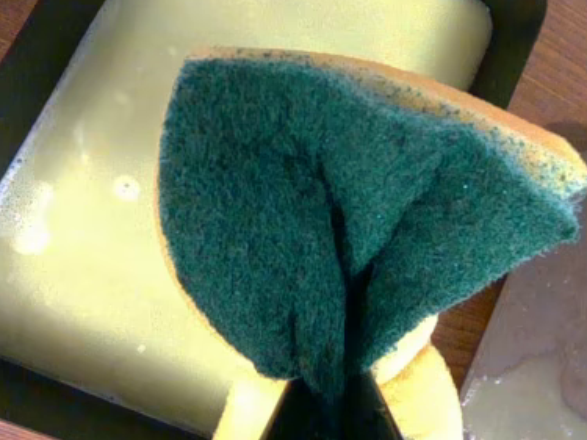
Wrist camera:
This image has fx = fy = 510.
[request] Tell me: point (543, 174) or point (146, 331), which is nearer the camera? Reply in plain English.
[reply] point (543, 174)
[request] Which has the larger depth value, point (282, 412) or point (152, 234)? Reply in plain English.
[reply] Point (152, 234), by depth.
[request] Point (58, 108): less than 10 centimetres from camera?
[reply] no
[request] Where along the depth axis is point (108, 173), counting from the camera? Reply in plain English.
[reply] I'd say 23.4 centimetres.
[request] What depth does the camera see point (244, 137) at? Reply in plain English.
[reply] Maybe 8.7 centimetres.
